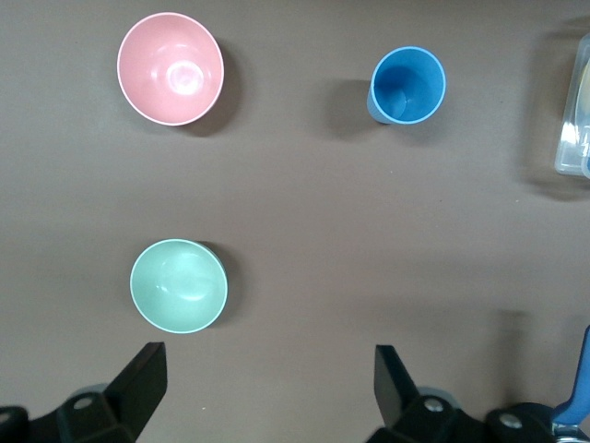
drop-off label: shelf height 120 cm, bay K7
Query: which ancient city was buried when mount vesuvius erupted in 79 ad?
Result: pompeii was buried by the eruption, along with nearby towns like herculaneum.
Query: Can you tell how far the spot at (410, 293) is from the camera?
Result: 21.2 inches
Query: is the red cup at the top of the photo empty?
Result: the cup at the top is actually blue, not red, and it looks empty.
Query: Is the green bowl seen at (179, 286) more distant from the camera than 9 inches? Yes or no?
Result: Yes
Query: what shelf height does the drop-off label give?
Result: the label gives a shelf height of 120 cm.
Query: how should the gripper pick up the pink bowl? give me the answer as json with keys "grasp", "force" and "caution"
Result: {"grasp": "pinch the rim with one finger inside and one outside", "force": "gentle but firm", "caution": "lift it level so it doesn't tip or slip"}
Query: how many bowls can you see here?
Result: there are two bowls.
